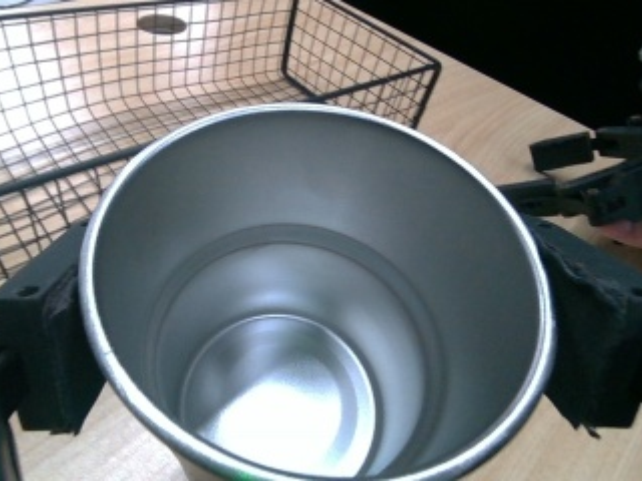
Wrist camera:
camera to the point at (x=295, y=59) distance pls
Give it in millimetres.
423 millimetres.

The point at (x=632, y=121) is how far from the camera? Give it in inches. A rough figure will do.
13 inches.

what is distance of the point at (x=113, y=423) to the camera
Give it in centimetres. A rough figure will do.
17 centimetres.

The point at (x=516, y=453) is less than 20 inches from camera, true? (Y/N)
Y.

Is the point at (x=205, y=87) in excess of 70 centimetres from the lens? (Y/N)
N.

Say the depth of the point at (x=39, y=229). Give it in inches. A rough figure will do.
9 inches.

